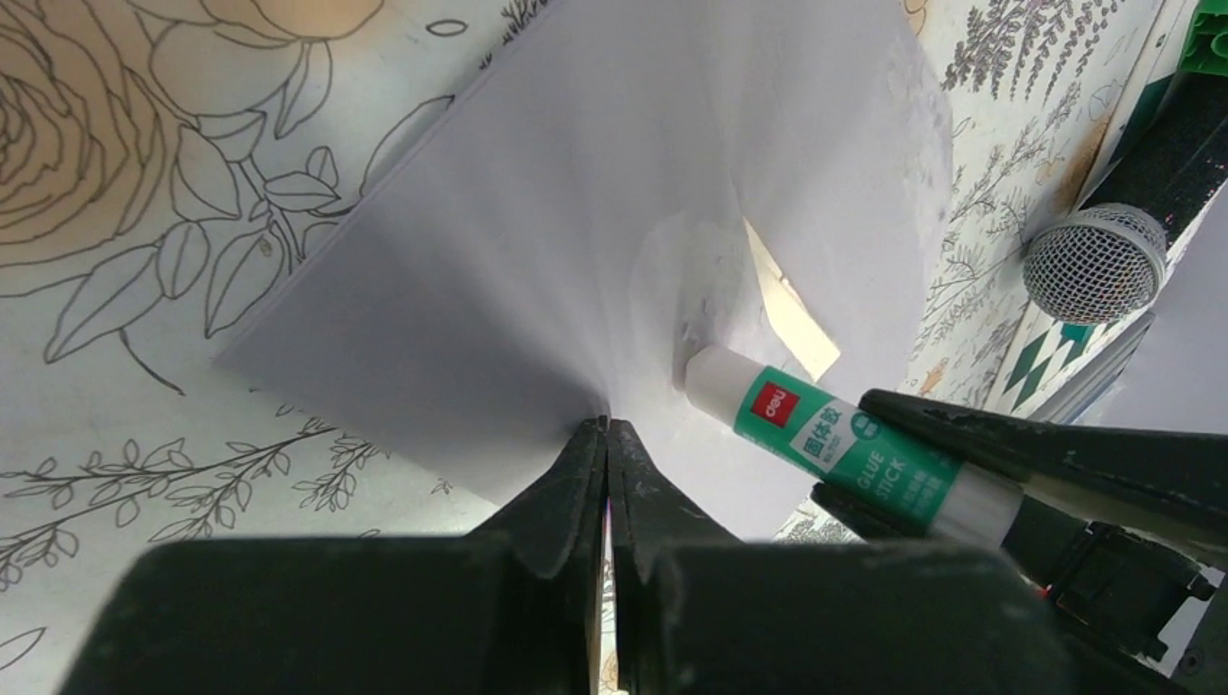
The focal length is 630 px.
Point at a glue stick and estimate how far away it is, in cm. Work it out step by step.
Position in the image: (949, 498)
Endpoints: (687, 371), (1008, 529)
Size in pixels = sqrt((1008 - 687)^2 + (529 - 371)^2) = 358 px
Actual size: about 7.7 cm
Depth = focal length * actual size / size in pixels = 630 * 7.7 / 358 = 13.6 cm
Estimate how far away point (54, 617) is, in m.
0.095
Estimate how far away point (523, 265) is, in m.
0.117
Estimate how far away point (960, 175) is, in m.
0.213
